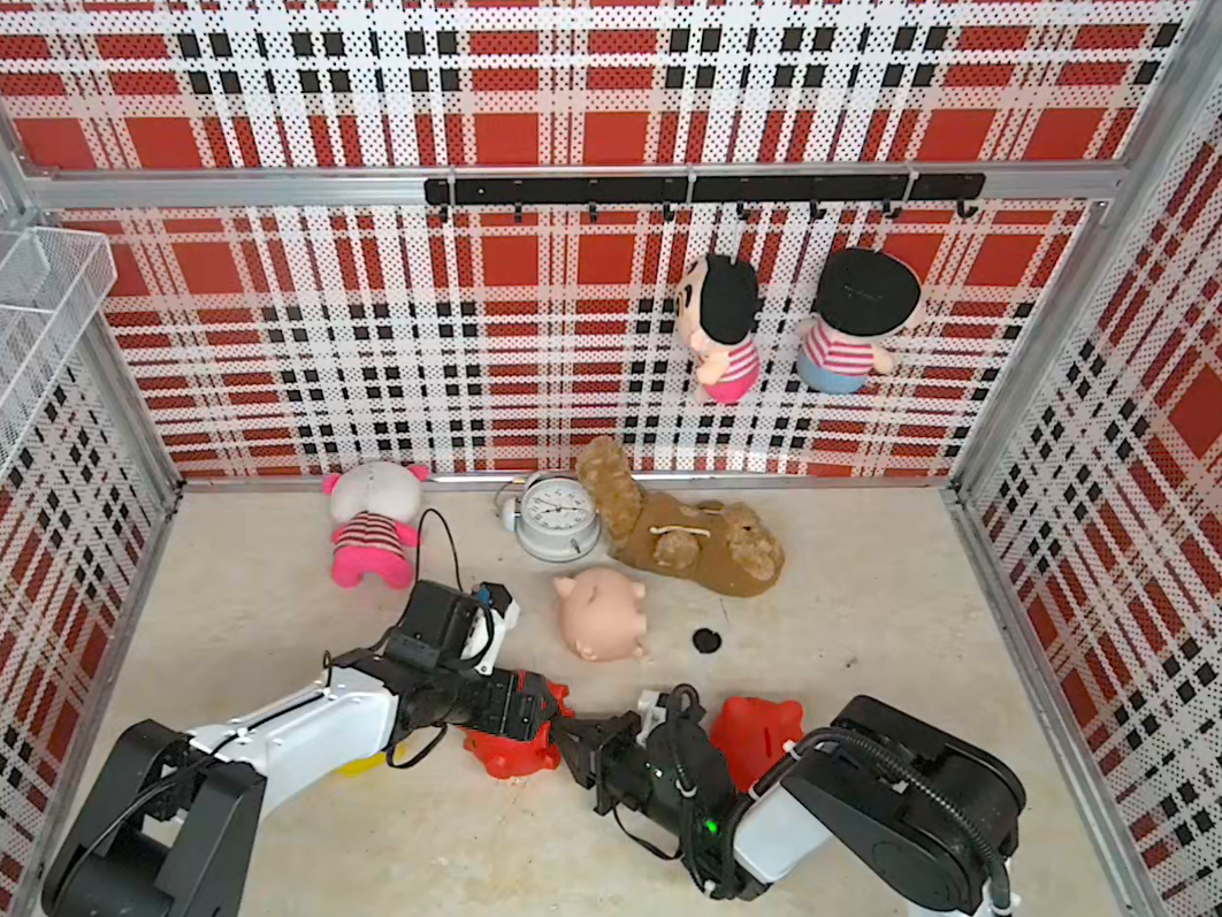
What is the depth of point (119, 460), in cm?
115.6
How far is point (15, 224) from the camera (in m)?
0.90
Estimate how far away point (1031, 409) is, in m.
1.13
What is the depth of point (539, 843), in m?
0.90
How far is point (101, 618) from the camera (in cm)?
111.2
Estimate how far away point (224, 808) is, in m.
0.47
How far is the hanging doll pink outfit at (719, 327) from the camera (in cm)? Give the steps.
Physical size ≈ 16.6 cm
Endpoints: (719, 254), (719, 400)
Size in the image = 400 - 254 = 146 px
Focal length ≈ 840 px
Depth = focal length × physical size / size in the image = 840 × 16.6 / 146 = 95.5 cm
